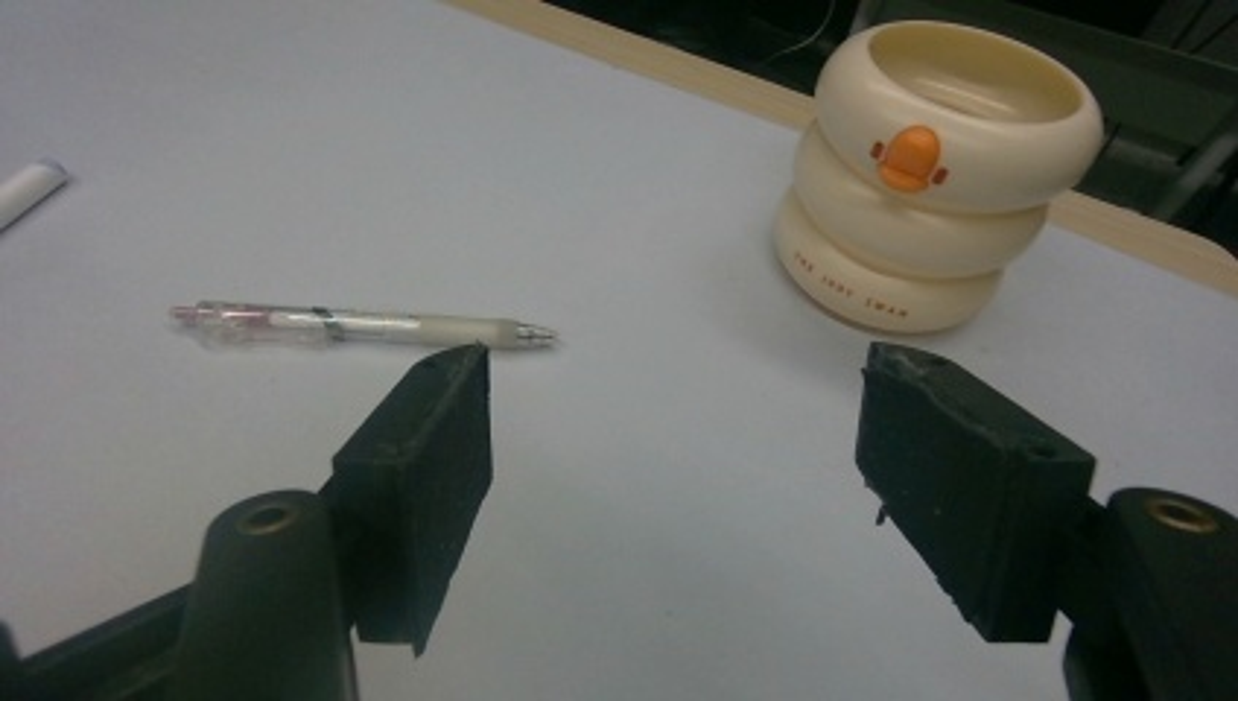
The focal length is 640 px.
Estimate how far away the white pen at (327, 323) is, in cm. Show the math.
Physical span: about 13.6 cm
Opposite edges: (182, 322), (535, 326)
Span in the image = sqrt((535 - 182)^2 + (326 - 322)^2) = 353 px
Distance = focal length * physical span / span in the image = 640 * 13.6 / 353 = 24.7 cm
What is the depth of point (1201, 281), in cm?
34.3
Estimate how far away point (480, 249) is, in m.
0.289
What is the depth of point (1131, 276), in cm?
31.8
